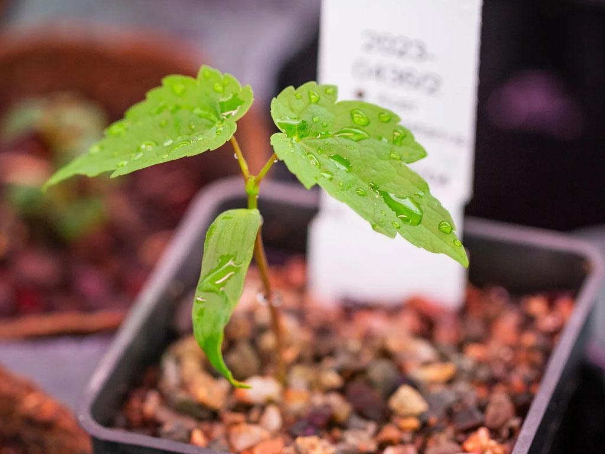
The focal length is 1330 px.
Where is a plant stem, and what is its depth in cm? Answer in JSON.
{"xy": [262, 259], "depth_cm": 23.4}
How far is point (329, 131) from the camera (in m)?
0.218
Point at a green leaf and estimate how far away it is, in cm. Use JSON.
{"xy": [166, 125], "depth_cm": 22.7}
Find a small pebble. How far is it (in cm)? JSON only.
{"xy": [259, 391], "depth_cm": 25.2}
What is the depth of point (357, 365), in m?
0.257
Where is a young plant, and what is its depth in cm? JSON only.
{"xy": [305, 148], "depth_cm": 21.3}
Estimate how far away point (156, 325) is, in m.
0.266
